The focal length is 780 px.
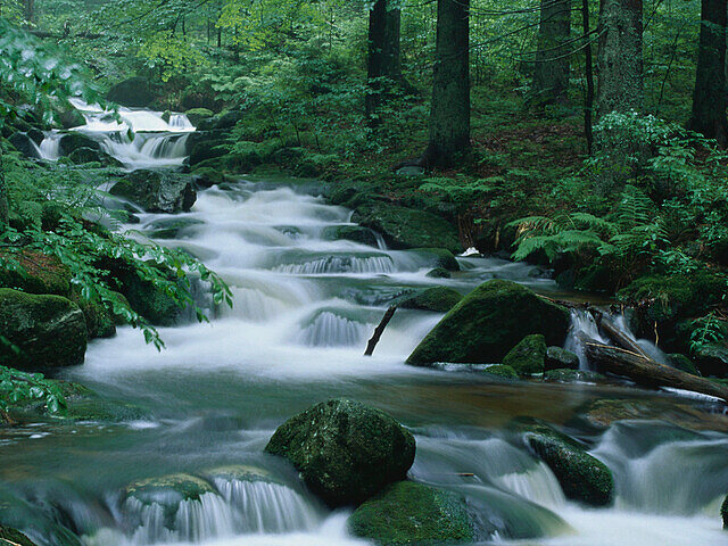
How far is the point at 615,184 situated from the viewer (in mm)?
12591

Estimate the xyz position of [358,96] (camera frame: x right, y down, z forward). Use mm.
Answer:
(-137, -4163, 18380)

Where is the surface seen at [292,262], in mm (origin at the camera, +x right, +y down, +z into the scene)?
(-1275, -193, 13808)

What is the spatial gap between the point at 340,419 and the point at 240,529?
1.09 metres

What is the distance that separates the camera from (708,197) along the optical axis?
36.4 ft

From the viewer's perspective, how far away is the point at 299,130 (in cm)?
2169

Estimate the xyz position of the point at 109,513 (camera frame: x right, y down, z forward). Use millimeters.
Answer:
(-1784, 1686, 5351)

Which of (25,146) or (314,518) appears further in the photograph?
(25,146)

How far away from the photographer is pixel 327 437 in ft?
19.6

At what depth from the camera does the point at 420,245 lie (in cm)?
1467

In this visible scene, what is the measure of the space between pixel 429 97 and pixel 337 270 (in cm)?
941

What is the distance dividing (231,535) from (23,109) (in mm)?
21613

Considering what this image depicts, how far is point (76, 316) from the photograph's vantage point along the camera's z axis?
856cm

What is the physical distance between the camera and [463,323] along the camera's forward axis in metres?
9.65

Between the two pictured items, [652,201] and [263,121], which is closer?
[652,201]

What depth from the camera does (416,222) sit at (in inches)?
597

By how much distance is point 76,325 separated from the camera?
852 cm

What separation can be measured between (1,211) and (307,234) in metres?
7.48

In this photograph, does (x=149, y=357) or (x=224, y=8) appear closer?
(x=149, y=357)

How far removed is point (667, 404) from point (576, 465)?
2115 millimetres

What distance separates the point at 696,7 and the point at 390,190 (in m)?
10.5

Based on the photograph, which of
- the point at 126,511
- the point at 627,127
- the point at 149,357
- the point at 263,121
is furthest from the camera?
the point at 263,121

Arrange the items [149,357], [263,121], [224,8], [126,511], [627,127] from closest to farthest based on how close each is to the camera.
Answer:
1. [126,511]
2. [149,357]
3. [627,127]
4. [224,8]
5. [263,121]
